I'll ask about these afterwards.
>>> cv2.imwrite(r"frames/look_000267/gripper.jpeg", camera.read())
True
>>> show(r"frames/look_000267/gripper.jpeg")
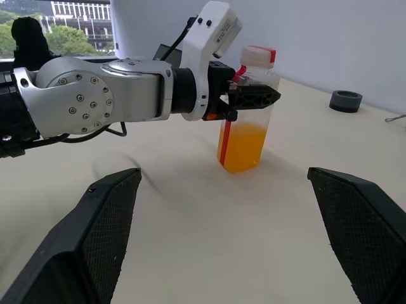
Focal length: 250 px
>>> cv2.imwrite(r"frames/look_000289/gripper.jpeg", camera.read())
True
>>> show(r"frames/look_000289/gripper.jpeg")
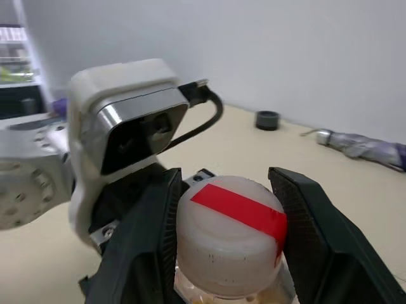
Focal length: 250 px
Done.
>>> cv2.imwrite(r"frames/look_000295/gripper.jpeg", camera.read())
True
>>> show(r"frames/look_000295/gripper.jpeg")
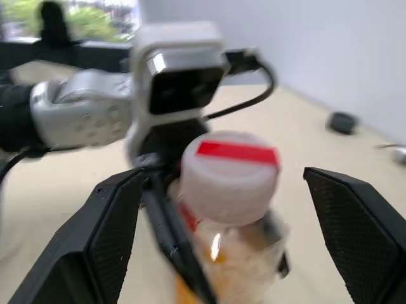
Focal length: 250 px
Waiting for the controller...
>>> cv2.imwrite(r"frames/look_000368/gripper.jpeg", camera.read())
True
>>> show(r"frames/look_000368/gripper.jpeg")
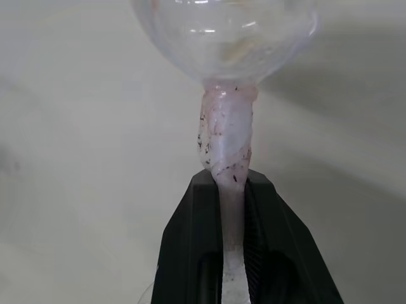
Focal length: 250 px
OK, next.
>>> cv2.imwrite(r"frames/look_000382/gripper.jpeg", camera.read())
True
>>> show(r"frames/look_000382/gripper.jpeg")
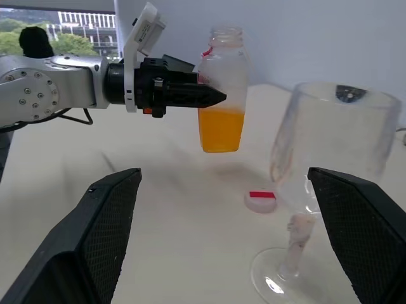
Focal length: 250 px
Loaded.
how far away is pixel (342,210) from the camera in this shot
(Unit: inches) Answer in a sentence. The range from the camera to pixel (342,210) is 3.2 inches.
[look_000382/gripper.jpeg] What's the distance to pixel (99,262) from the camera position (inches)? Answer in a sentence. Pixel (99,262) lies at roughly 2.5 inches from the camera.
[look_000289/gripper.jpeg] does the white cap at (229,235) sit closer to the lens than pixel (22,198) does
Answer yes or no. Yes
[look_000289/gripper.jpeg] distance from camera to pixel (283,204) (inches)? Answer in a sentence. From the look of it, pixel (283,204) is 3.4 inches from the camera.
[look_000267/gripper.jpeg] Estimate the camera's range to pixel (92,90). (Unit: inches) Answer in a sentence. The depth at pixel (92,90) is 8.3 inches.
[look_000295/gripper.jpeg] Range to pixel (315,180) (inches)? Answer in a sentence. The camera sees pixel (315,180) at a depth of 3.8 inches.
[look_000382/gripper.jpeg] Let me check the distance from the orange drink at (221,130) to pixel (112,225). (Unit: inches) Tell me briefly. Straight-line distance, the orange drink at (221,130) to pixel (112,225): 10.3 inches.
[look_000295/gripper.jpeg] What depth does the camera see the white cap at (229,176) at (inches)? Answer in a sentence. The depth at the white cap at (229,176) is 3.9 inches.
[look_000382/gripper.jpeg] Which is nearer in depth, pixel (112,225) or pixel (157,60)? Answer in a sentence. Of pixel (112,225) and pixel (157,60), the camera is closer to pixel (112,225).
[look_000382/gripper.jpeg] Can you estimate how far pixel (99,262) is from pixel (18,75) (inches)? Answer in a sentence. A straight line from pixel (18,75) to pixel (99,262) would be 10.2 inches long.
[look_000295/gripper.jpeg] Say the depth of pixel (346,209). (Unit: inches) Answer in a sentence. Pixel (346,209) has a depth from the camera of 3.0 inches.
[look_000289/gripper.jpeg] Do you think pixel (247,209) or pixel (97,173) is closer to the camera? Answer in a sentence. In the comparison between pixel (247,209) and pixel (97,173), the closer to the camera is pixel (247,209).
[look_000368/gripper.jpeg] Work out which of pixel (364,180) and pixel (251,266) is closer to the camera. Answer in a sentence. Of pixel (364,180) and pixel (251,266), nearest the camera position is pixel (251,266).
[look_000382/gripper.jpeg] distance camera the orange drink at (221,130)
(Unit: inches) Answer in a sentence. The distance between the lens and the orange drink at (221,130) is 12.8 inches.
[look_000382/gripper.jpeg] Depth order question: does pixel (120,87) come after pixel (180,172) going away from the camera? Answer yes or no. No
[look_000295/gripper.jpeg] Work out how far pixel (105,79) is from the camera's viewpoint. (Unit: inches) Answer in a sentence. Measured from the camera, pixel (105,79) is 8.4 inches away.
